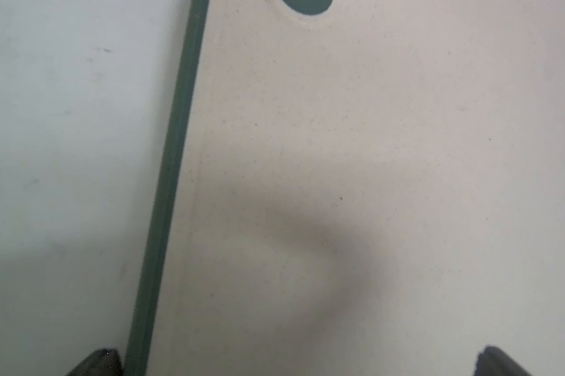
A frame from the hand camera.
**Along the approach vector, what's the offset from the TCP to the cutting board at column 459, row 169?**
66 millimetres

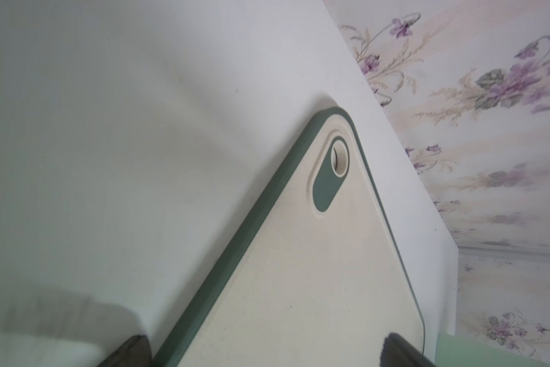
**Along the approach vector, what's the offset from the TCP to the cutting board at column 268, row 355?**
29 millimetres

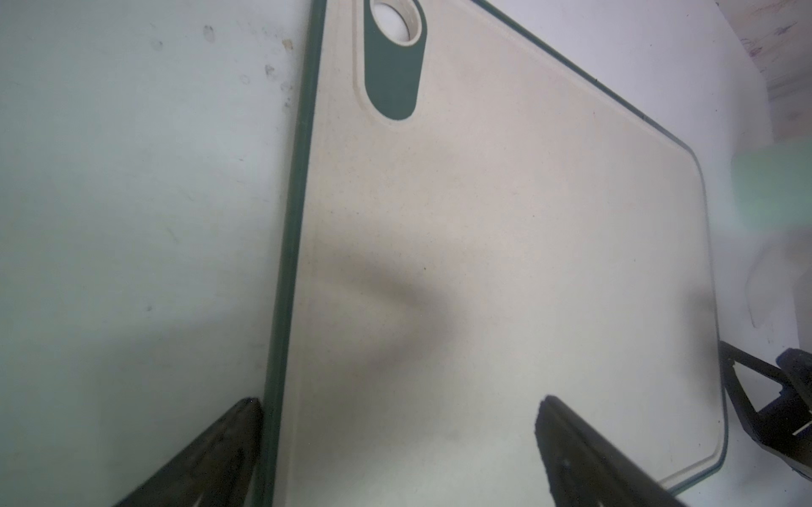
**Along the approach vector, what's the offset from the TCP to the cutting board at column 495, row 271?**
61 millimetres

